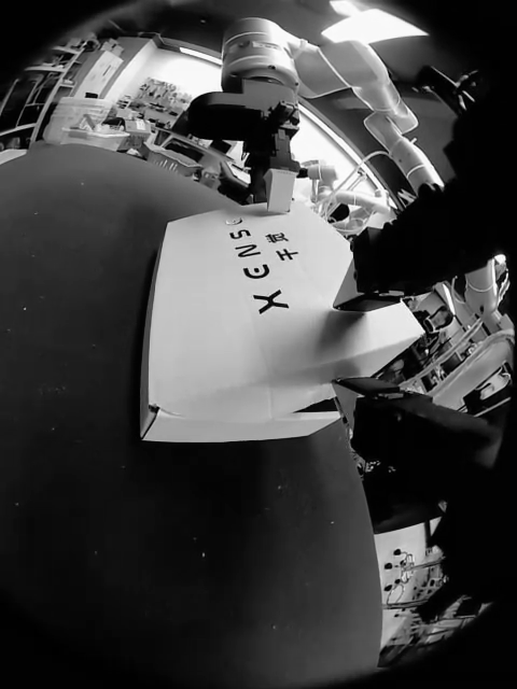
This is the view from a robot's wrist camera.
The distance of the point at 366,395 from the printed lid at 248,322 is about 7 cm.
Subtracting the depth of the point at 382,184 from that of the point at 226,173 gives -246 cm.
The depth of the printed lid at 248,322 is 12 cm.
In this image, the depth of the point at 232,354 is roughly 11 cm.
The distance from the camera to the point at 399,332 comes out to 12 cm.
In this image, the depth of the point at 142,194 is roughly 29 cm.
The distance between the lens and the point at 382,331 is 12 cm.
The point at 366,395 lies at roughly 8 cm from the camera.
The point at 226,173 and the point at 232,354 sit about 138 cm from each other.
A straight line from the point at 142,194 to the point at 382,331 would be 40 cm long.
